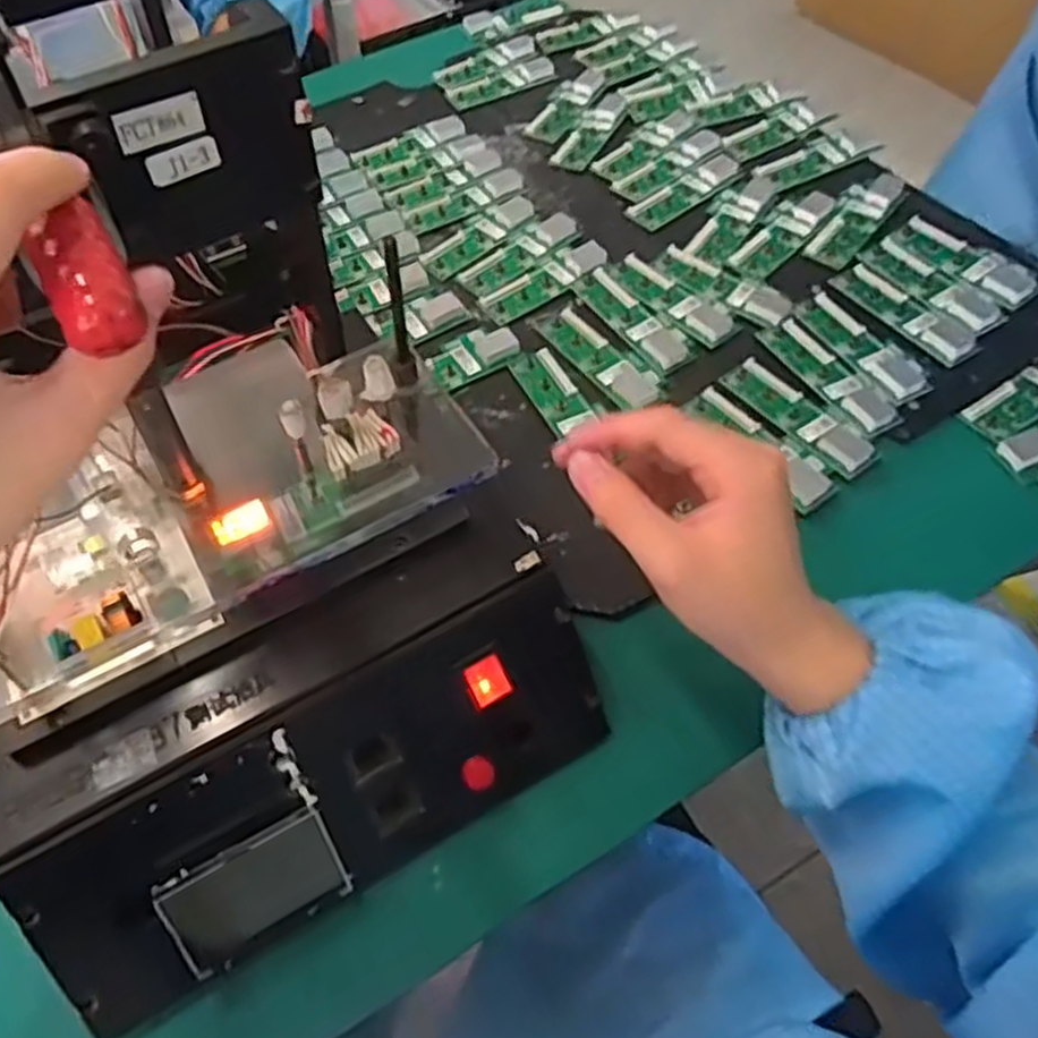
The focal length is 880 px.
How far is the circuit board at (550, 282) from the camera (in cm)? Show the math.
Opposite edges: (487, 317), (603, 250)
Real size ~ 9.5 cm
Size in the image = sqrt((603 - 487)**2 + (317 - 250)**2) = 134 px
Distance = focal length * real size / size in the image = 880 * 9.5 / 134 = 62.4 cm
